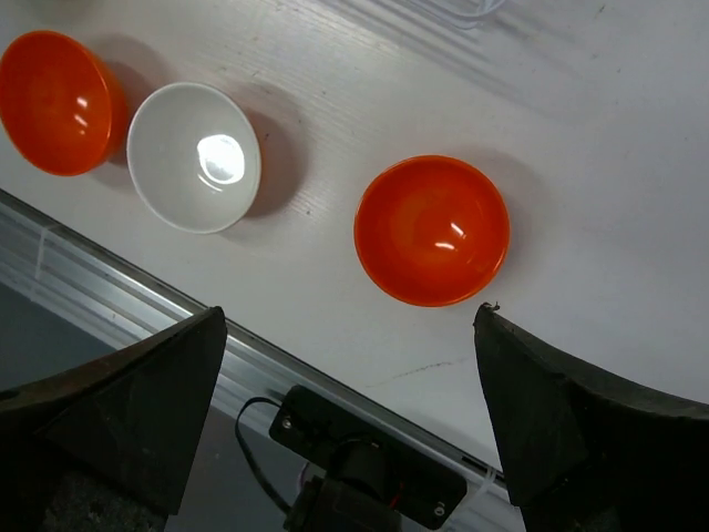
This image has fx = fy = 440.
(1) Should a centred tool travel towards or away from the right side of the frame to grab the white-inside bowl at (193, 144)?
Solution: away from
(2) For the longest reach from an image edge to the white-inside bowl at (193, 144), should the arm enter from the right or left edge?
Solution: right
